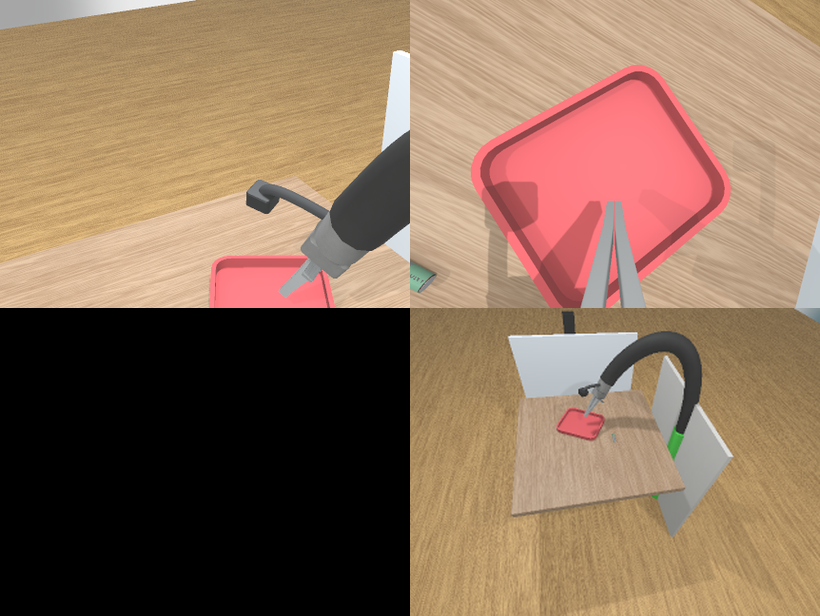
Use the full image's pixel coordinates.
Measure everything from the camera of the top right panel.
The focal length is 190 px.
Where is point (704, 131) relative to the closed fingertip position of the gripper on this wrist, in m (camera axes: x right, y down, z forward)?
(0.112, -0.072, 0.081)

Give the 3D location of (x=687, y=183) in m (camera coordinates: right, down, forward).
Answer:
(0.083, 0.034, 0.219)

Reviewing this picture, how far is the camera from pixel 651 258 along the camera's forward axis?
0.188 m

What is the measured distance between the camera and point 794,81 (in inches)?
10.66

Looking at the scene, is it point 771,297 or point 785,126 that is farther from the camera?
point 785,126

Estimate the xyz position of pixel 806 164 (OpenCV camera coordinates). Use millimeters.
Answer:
(256, 14, 254)

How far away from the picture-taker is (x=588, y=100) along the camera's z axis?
0.686ft

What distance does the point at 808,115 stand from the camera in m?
0.266

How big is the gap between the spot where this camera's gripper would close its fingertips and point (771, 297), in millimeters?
228

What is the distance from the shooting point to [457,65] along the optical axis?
0.198m

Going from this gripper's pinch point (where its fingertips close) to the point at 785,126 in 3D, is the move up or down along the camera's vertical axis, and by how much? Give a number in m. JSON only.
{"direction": "up", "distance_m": 0.081}

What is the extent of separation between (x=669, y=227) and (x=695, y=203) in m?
0.041

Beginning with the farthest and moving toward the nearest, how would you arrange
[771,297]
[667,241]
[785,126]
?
[785,126]
[771,297]
[667,241]

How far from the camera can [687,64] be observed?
24.5cm

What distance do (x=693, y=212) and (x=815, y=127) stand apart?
8.70 inches

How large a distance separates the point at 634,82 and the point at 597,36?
72mm

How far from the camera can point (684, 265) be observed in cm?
20.9

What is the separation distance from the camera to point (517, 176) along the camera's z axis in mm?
190

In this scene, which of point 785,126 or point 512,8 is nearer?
point 512,8

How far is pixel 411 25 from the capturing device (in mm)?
196

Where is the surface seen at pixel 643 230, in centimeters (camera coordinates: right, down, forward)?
(3.0, 8.2, 20.3)

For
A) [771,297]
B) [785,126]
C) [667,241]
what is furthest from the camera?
[785,126]

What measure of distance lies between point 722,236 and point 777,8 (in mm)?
1651

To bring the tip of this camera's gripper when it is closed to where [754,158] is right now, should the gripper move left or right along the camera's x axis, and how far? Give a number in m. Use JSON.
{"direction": "right", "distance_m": 0.178}

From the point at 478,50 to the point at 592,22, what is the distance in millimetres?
131

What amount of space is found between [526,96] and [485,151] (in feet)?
0.235

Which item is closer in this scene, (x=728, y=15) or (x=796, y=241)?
(x=796, y=241)
